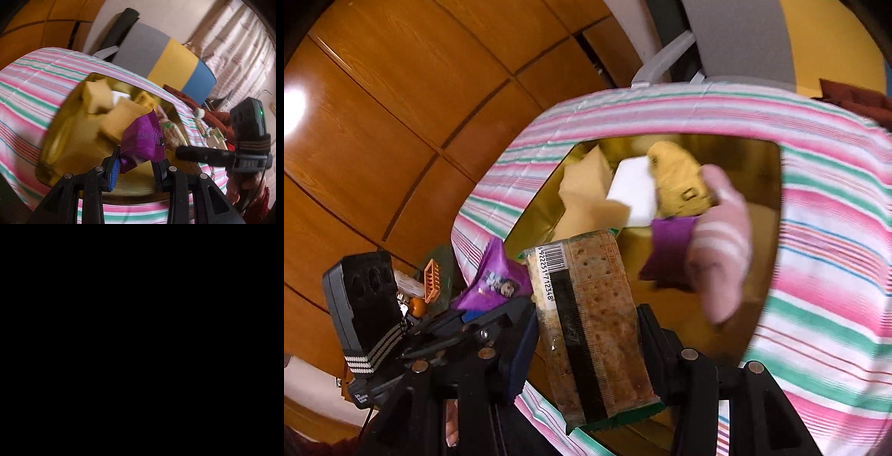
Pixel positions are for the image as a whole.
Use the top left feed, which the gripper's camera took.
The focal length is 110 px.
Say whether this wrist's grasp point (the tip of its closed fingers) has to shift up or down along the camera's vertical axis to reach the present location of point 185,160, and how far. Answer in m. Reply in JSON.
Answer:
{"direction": "down", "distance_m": 0.024}

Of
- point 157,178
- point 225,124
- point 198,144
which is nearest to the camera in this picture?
point 157,178

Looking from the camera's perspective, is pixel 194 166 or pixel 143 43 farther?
pixel 143 43

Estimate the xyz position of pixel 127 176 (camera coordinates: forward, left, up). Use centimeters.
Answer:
(16.8, 1.5, -9.8)

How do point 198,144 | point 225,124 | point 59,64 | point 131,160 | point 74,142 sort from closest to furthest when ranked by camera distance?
point 131,160 < point 74,142 < point 59,64 < point 198,144 < point 225,124

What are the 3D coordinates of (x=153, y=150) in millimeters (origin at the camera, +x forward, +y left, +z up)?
(87, -15, -26)

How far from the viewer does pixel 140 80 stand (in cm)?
45.0

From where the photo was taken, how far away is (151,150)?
3.43 inches

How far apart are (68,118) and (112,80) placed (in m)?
0.157

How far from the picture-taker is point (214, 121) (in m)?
0.534

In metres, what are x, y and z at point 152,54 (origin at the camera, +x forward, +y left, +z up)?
(0.836, -0.152, 0.615)

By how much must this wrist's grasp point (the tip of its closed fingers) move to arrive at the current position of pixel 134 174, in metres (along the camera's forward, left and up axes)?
(0.045, 0.002, -0.064)

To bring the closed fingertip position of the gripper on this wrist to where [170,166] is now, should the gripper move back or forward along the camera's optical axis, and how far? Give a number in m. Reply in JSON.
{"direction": "back", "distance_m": 0.053}

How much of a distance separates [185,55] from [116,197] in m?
1.169

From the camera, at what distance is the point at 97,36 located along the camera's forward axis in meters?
0.925

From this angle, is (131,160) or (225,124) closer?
(131,160)

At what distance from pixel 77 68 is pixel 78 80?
80 mm

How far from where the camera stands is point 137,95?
307 millimetres

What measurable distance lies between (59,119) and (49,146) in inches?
1.82

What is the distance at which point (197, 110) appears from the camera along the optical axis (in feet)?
1.647

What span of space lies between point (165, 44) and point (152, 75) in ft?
1.159

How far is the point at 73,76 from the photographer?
272mm

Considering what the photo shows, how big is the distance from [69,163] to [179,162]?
167mm

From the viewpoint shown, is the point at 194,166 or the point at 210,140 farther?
the point at 210,140

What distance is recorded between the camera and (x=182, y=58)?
2.772 ft

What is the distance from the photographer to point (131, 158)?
9.5 centimetres

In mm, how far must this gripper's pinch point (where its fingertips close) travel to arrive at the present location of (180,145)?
60
